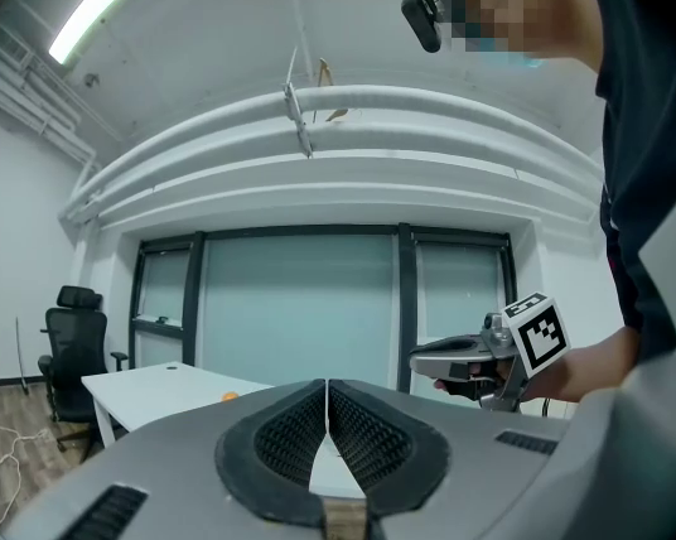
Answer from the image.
What is the true 3D distance from pixel (469, 173) to pixel (380, 250)? Use m. Round it. roughly 0.8 metres
In this picture, how far from the camera is pixel (406, 297)? Use m. Round it. roughly 1.3 metres
Of pixel (270, 144) and pixel (362, 340), is the latter farther from the camera? yes
How far off is pixel (469, 173) from whoever took this picture? Use m. Round it. roughly 1.1 metres
